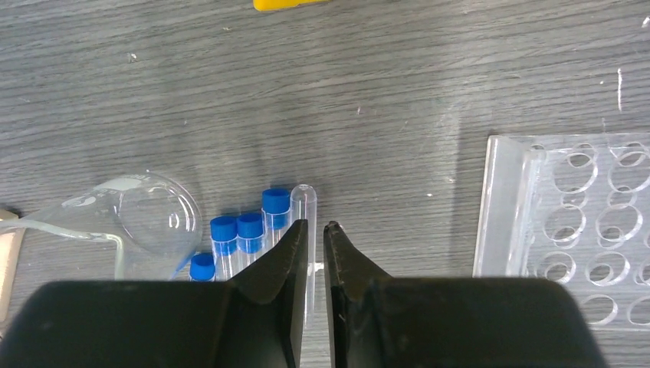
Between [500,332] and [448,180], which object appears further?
[448,180]

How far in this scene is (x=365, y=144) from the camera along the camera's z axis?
0.150m

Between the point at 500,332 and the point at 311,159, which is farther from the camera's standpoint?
the point at 311,159

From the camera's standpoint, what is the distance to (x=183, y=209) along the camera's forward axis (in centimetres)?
16.7

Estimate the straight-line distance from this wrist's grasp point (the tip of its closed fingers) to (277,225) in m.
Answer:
0.020

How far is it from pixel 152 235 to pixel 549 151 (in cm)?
19.4

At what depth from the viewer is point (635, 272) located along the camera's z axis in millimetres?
157

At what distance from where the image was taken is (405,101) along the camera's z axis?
0.466 ft

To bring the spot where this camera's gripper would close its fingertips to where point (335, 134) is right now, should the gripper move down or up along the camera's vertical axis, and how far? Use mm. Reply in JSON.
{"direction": "up", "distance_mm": 42}

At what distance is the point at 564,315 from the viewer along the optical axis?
0.032 meters

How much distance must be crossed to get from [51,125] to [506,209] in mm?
220

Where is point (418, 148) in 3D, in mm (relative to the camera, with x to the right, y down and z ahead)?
(44, -18, 148)

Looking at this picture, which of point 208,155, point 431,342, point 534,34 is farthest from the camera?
point 208,155

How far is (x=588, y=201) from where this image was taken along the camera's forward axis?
147 mm

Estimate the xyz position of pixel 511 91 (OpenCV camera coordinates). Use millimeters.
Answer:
(80, -40, 137)

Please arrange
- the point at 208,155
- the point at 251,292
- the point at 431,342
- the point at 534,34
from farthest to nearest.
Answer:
the point at 208,155, the point at 534,34, the point at 251,292, the point at 431,342

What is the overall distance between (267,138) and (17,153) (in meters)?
0.130

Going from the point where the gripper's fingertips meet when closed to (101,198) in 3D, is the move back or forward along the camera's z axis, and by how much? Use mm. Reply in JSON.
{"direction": "forward", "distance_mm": 20}

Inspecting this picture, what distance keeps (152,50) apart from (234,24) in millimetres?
39

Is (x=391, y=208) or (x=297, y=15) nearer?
(x=297, y=15)

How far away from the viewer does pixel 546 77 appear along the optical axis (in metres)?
0.134

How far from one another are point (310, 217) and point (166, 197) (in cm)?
7.3

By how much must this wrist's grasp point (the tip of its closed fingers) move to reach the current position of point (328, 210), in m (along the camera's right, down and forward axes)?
(0.007, -0.007, 0.012)

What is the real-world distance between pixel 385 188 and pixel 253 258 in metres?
0.073

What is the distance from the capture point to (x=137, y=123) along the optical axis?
0.510 ft

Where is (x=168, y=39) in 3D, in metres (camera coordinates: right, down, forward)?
(-0.066, -0.064, 0.142)

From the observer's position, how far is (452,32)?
0.434ft
